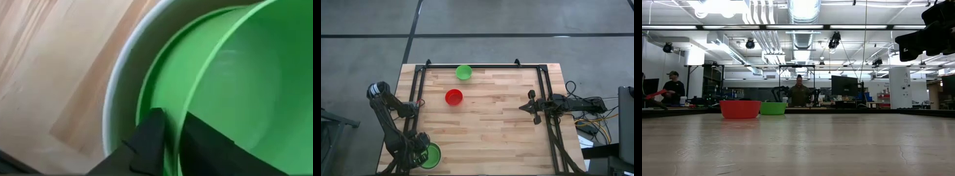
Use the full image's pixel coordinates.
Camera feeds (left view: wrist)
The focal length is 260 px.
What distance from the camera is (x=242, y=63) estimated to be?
0.163 metres

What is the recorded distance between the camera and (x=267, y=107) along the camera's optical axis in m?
0.170

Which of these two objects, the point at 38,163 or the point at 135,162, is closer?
the point at 135,162

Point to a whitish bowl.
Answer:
(119,71)

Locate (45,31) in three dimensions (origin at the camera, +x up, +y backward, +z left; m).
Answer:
(0.040, -0.182, 0.080)

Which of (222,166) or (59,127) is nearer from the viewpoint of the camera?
(222,166)

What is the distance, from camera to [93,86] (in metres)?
0.195

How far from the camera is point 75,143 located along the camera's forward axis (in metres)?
0.201

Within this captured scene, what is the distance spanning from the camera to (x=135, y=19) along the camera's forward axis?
0.616 feet

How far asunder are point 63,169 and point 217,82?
0.436ft

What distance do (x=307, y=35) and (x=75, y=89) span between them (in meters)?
0.154

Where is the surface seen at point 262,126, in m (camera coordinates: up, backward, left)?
(-0.024, -0.172, -0.067)

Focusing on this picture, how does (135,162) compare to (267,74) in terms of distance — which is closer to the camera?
(135,162)

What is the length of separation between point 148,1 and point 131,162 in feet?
0.480

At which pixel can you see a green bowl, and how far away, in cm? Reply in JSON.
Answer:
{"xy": [274, 80], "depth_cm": 16.6}

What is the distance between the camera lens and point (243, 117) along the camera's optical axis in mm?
170

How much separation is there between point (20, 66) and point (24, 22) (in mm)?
32

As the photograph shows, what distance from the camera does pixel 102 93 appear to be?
0.196 m

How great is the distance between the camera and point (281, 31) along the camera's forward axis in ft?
0.492
